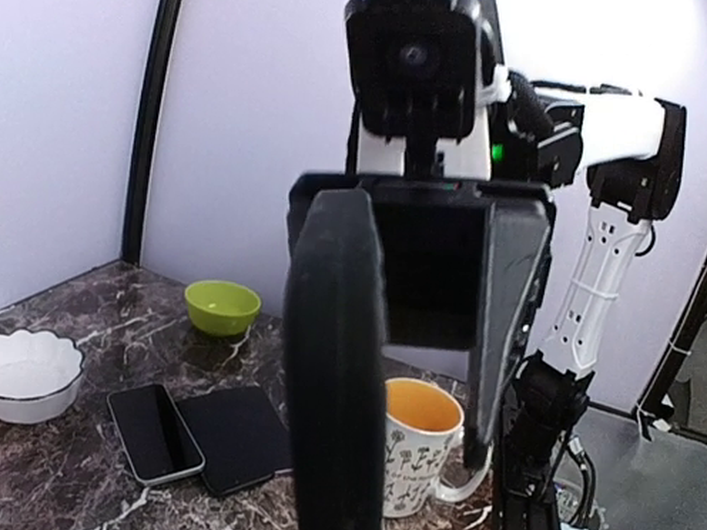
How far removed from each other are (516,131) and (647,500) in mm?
575

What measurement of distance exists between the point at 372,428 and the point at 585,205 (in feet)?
2.470

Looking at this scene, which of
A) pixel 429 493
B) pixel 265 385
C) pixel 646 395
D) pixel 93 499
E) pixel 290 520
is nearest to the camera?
pixel 93 499

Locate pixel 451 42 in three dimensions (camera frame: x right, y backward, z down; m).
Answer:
(0.028, -0.126, -0.063)

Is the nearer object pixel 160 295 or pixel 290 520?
pixel 290 520

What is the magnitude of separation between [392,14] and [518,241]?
7.9 cm

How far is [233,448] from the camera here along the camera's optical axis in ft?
1.550

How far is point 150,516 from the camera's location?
365mm

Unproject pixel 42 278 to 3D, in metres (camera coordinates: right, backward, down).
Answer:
(-0.508, -0.689, 0.015)

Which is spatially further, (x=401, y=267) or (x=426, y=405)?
(x=426, y=405)

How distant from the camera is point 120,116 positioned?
2.546 ft

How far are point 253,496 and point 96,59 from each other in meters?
0.687

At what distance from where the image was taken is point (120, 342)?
0.602 metres

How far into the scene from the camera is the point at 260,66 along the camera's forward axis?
0.779m

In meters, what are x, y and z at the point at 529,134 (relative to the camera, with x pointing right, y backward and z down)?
(0.098, -0.255, -0.073)

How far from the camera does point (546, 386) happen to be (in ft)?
1.712

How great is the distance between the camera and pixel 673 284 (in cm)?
68.5

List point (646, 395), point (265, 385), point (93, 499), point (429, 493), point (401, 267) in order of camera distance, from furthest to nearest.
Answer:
point (646, 395)
point (265, 385)
point (429, 493)
point (93, 499)
point (401, 267)

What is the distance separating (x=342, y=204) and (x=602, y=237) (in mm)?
471

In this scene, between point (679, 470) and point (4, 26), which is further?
point (679, 470)

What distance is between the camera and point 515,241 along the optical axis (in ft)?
0.497

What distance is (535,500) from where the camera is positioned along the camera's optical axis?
50.0 centimetres

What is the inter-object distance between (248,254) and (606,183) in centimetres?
61.7
